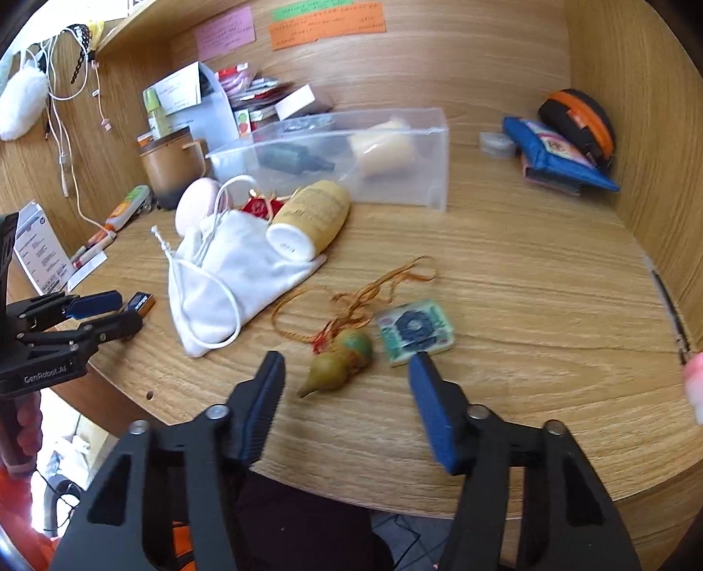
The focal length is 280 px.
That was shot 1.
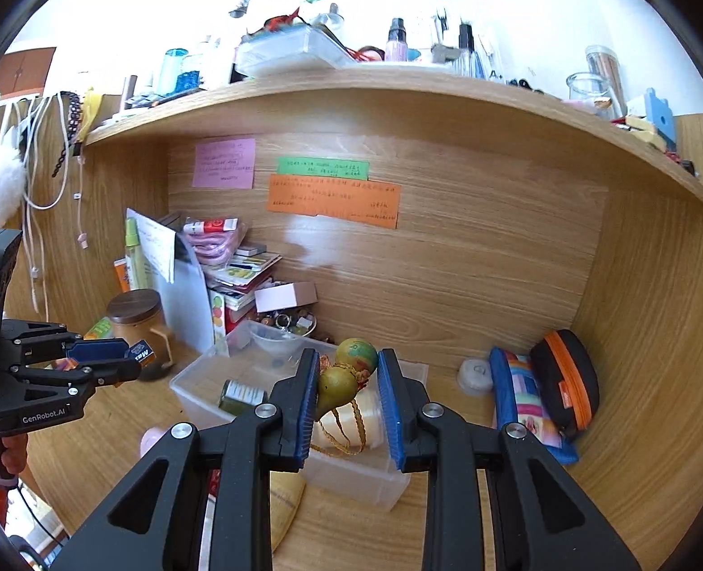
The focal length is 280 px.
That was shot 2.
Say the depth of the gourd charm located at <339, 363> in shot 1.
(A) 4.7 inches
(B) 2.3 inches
(A) 4.7 inches
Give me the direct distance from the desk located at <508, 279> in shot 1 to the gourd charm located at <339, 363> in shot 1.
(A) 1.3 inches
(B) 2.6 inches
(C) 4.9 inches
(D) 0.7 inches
(C) 4.9 inches
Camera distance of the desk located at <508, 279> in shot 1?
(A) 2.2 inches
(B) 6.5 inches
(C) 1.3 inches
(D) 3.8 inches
(B) 6.5 inches
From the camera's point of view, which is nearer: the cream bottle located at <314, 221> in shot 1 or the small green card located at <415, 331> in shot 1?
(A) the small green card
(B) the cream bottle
(A) the small green card
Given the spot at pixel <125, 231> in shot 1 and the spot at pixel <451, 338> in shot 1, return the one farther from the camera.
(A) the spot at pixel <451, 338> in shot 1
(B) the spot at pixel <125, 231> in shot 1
(B) the spot at pixel <125, 231> in shot 1
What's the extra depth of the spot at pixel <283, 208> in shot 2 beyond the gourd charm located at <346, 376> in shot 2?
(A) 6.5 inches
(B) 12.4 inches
(B) 12.4 inches
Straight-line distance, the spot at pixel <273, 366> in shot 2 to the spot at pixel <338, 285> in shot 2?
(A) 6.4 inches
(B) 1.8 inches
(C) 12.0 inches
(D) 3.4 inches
(A) 6.4 inches
